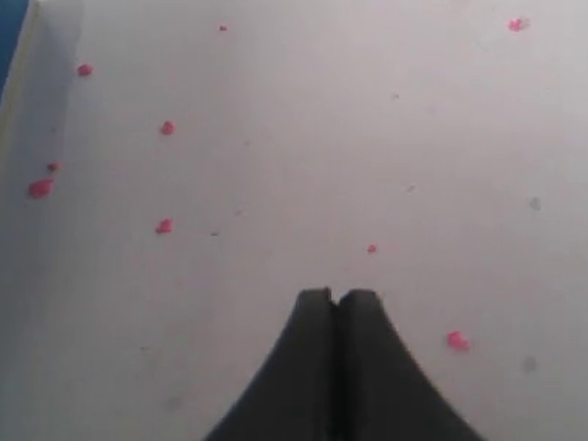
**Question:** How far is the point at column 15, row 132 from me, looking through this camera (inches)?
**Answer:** Maybe 15.0 inches.

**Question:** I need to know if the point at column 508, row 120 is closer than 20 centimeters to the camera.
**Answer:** no

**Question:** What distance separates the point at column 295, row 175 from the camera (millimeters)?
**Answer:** I'd estimate 329 millimeters.

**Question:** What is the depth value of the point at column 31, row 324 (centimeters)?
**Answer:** Close to 28.5 centimeters.

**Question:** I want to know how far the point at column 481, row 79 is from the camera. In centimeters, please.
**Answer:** About 35.9 centimeters from the camera.

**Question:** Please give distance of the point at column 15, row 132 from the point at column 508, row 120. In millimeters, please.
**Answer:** Roughly 249 millimeters in a straight line.

